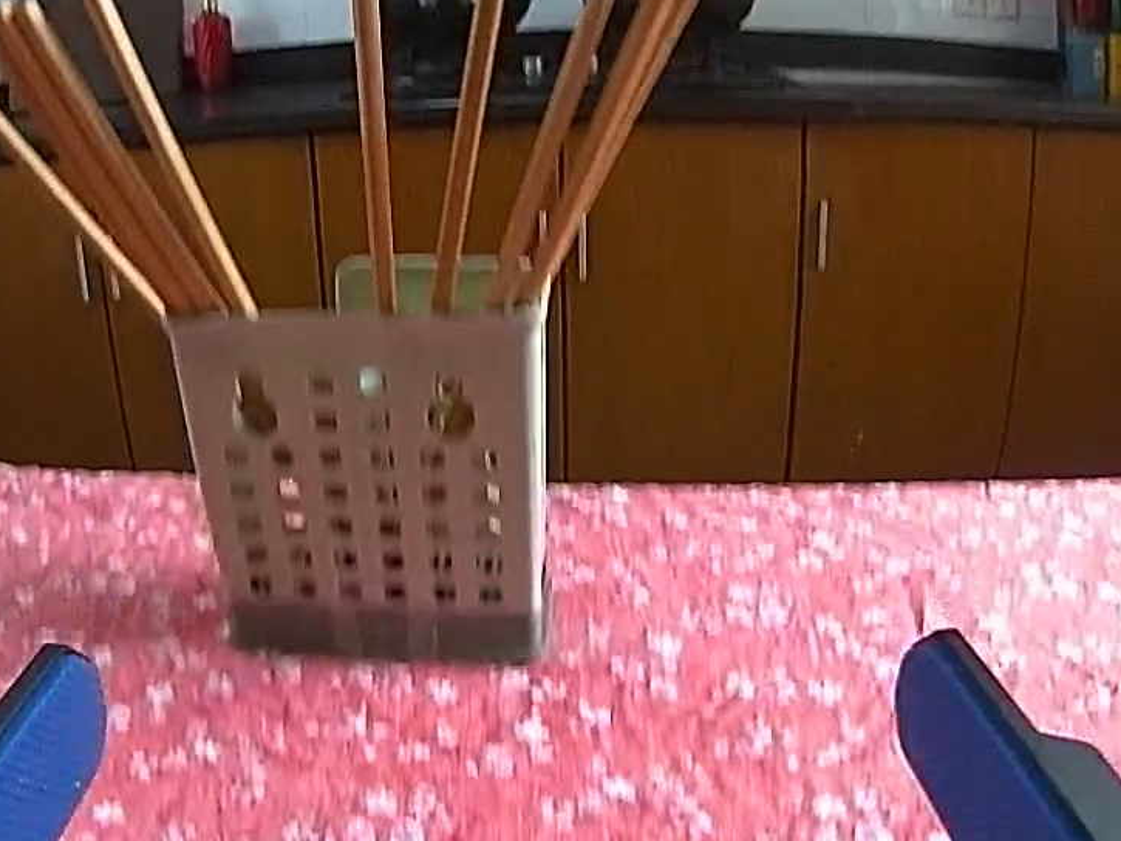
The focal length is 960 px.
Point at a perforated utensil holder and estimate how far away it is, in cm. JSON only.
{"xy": [370, 461], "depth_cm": 33.2}
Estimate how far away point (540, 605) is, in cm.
36.0
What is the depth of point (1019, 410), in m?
1.532
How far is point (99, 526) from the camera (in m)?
0.461
